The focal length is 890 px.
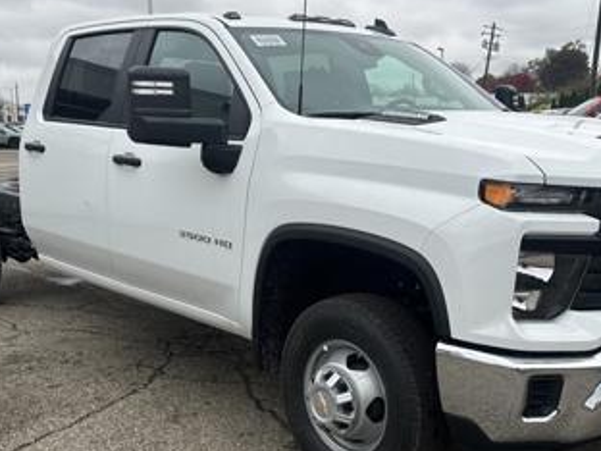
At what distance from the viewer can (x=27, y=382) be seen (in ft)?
16.7

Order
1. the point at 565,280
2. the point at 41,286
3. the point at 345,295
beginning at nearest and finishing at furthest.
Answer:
1. the point at 565,280
2. the point at 345,295
3. the point at 41,286

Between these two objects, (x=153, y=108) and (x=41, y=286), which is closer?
(x=153, y=108)

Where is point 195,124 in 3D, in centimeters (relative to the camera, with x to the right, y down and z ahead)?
(-45, -43, 389)

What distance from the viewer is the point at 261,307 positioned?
3978mm

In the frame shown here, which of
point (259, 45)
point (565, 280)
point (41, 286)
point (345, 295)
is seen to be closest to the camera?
point (565, 280)

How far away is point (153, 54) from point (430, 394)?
2.55 meters

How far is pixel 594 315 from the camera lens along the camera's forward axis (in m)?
3.03

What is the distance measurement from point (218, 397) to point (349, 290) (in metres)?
1.28

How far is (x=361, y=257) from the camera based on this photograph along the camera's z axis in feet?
12.0

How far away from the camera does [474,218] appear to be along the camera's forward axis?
3.01 meters

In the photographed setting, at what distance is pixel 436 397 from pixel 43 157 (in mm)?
3267

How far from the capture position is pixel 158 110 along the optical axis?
149 inches

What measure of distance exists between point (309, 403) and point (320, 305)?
0.43 m

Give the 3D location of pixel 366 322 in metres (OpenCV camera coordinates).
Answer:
(0.25, 0.37, 3.35)

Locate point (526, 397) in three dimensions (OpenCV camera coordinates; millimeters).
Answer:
(764, 582, 2953)

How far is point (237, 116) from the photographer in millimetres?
4096

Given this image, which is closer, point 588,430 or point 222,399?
point 588,430

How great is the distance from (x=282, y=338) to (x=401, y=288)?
78 cm

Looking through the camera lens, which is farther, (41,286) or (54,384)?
(41,286)

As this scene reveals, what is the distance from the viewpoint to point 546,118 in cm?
403

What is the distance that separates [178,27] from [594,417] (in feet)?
9.57

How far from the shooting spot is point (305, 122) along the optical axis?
3746mm
